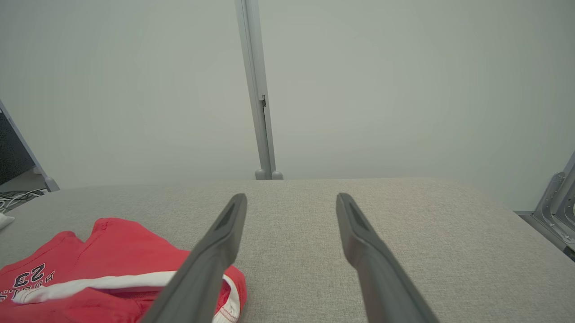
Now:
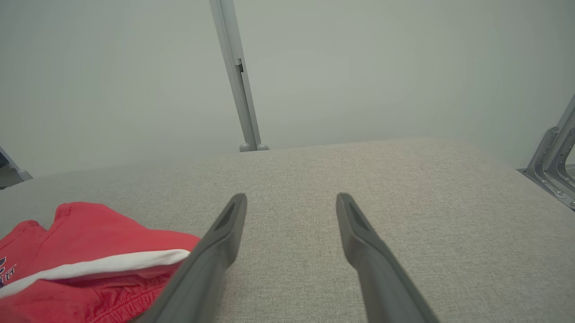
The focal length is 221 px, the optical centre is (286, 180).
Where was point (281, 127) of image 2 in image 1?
[296, 157]
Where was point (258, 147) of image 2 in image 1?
[273, 174]
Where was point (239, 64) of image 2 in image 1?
[262, 100]
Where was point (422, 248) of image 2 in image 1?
[425, 286]
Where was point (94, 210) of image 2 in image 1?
[129, 227]
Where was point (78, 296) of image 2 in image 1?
[123, 306]
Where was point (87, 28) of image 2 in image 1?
[131, 59]
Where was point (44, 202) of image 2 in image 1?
[79, 215]
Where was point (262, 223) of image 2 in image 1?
[279, 251]
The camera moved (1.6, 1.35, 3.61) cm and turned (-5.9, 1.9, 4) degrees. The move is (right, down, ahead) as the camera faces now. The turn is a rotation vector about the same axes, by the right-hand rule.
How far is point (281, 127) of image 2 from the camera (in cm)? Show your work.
In image 1: (296, 157)
Lens distortion: small
With the camera's turn undone = (296, 157) rotated by (5.9, -1.9, -4) degrees = (286, 133)
Shift in y = 133 - 127 = 6 px, too small to triangulate
Estimated depth ≈ 72.3 cm
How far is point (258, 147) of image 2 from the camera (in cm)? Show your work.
In image 1: (273, 174)
Lens distortion: small
With the camera's turn undone = (273, 174) rotated by (5.9, -1.9, -4) degrees = (264, 152)
Shift in x = 264 - 258 = 6 px, too small to triangulate
Estimated depth ≈ 76.5 cm
